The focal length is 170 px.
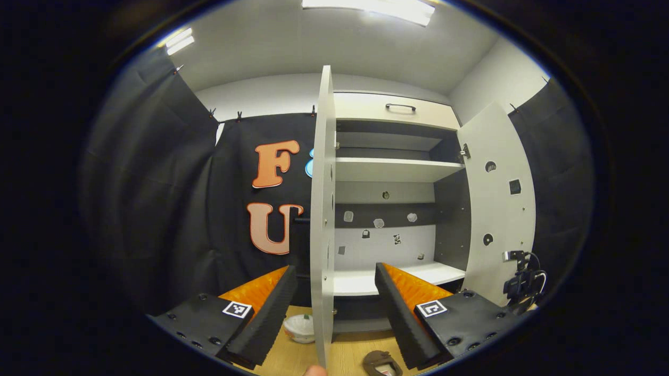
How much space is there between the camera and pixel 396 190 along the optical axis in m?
0.751

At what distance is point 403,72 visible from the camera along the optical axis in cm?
179.4

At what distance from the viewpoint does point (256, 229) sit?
2.830 feet

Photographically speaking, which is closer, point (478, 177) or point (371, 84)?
point (478, 177)

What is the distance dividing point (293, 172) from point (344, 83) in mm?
2040

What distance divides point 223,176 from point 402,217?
41.26 inches

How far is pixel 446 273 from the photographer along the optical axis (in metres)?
0.460

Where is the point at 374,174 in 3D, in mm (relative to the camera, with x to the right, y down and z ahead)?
(154, -60, 630)

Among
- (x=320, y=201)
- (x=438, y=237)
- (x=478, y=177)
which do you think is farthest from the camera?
(x=438, y=237)

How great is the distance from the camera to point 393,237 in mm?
723

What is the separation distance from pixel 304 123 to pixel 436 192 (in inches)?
37.12

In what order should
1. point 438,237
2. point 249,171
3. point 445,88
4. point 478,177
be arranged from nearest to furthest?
point 478,177, point 438,237, point 249,171, point 445,88

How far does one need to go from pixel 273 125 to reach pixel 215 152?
17.90 inches

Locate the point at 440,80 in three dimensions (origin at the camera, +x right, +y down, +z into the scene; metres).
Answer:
(1.616, -1.858, 1.689)

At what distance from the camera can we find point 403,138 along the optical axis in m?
0.676

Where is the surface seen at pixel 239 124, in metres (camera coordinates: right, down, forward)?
(-0.694, -0.523, 1.020)

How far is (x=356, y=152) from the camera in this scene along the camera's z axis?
793mm

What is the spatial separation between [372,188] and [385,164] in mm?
239

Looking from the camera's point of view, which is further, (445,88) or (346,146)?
(445,88)

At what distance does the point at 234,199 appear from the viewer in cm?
89.8

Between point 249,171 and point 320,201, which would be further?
point 249,171

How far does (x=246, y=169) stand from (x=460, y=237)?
1.169m

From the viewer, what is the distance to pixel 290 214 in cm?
87.6
